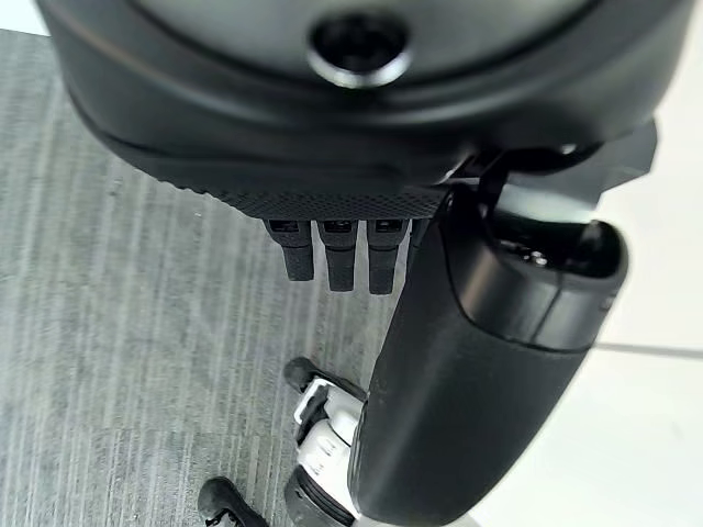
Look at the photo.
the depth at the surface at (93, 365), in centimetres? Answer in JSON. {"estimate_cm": 57.7}
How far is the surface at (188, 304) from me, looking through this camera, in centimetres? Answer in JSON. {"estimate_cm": 59.3}
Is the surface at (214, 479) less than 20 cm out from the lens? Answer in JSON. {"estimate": false}
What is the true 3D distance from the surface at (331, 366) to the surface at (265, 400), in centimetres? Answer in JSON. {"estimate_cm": 13.6}
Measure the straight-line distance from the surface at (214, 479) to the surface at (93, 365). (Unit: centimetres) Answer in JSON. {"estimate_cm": 29.3}
